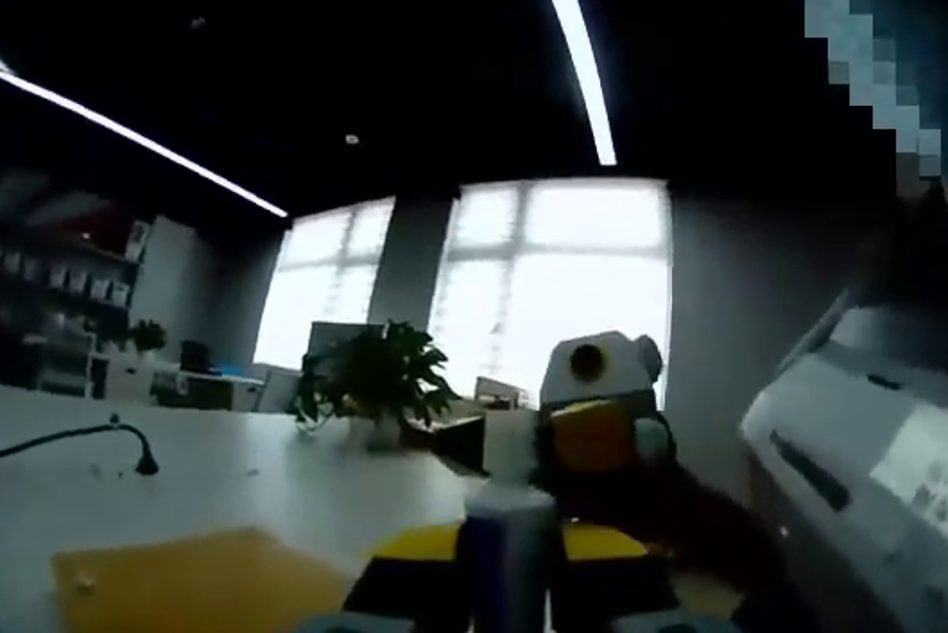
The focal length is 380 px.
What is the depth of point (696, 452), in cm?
221.6
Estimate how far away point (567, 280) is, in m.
2.82
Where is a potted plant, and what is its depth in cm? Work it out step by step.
Pixel: (379, 379)
Endpoints: (350, 339), (395, 442)
Size in pixels = √((395 - 350)² + (442 - 339)²) = 112 px
Real size ≈ 33.7 cm
Distance = focal length · real size / size in pixels = 380 · 33.7 / 112 = 114.3 cm
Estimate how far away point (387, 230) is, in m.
3.51
